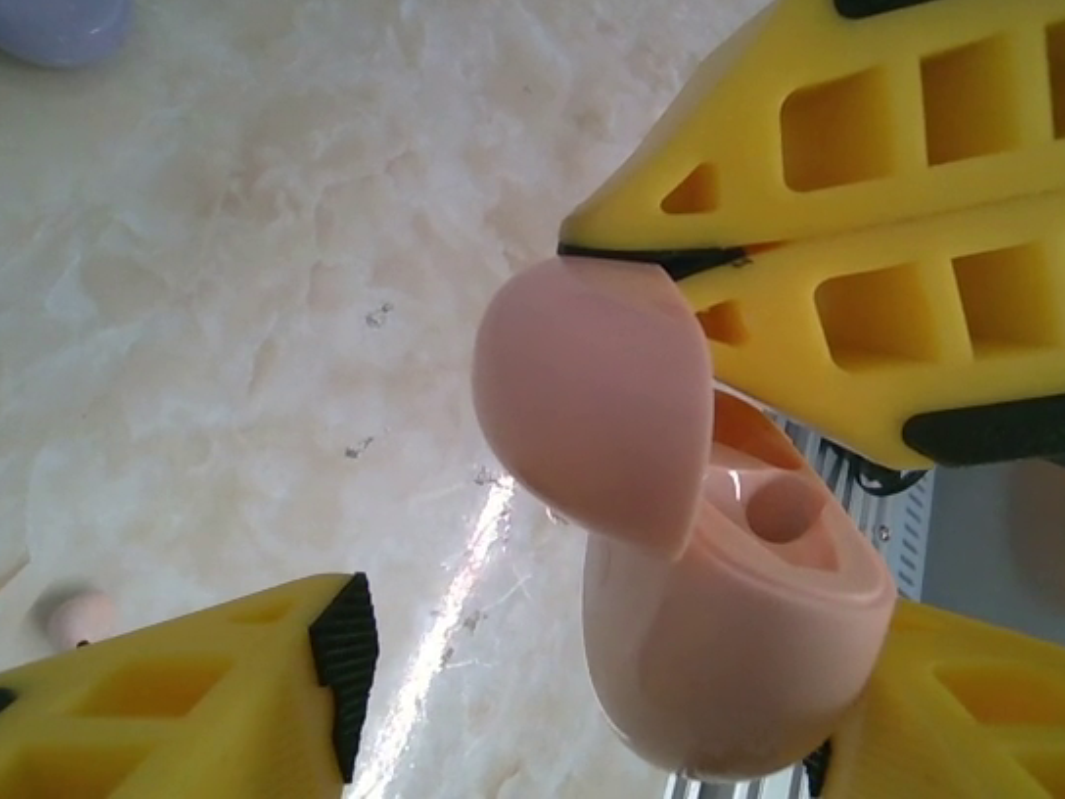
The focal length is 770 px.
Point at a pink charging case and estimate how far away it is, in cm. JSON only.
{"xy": [739, 598], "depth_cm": 6.5}
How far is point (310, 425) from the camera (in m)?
0.280
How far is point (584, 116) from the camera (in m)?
0.408
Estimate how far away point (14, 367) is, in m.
0.230
